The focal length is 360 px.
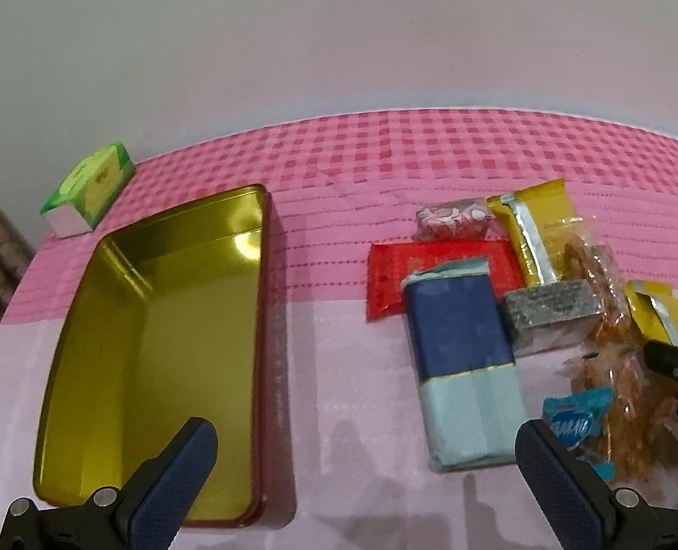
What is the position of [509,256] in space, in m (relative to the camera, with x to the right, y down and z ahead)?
(0.116, -0.015, 0.224)

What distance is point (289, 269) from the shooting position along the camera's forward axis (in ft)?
0.877

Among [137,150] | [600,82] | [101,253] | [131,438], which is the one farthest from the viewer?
[137,150]

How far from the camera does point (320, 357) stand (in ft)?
0.701

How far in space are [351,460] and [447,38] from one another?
43.3 centimetres

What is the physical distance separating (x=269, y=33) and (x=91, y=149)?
356mm

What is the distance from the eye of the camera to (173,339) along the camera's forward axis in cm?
24.5

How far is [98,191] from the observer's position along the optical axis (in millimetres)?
392

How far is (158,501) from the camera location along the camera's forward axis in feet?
0.207

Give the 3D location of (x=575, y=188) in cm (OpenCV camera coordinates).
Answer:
(21.8, -8.8, 27.4)

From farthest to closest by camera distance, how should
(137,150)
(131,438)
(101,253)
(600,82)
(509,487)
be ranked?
1. (137,150)
2. (600,82)
3. (101,253)
4. (131,438)
5. (509,487)

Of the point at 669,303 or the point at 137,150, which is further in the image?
the point at 137,150

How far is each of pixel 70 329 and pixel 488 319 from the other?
29.3cm

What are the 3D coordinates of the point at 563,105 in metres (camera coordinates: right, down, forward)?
(0.291, -0.239, 0.370)

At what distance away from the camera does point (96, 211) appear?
391mm

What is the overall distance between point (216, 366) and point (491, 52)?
44.0cm

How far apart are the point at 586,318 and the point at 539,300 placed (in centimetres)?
3.1

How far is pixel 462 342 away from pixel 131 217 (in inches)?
15.50

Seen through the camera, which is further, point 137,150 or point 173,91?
point 137,150

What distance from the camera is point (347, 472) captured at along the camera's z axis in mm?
165

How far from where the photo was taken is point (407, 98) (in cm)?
40.9

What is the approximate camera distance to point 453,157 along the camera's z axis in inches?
12.88

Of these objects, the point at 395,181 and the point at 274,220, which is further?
the point at 395,181
